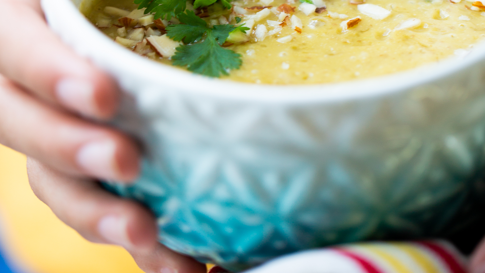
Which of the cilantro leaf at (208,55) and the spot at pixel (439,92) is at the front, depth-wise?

The spot at pixel (439,92).

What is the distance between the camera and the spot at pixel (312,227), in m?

0.216m.

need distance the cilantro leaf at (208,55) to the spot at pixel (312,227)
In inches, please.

2.3in.

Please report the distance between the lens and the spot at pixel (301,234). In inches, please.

8.6in.

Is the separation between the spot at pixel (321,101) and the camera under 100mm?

No.

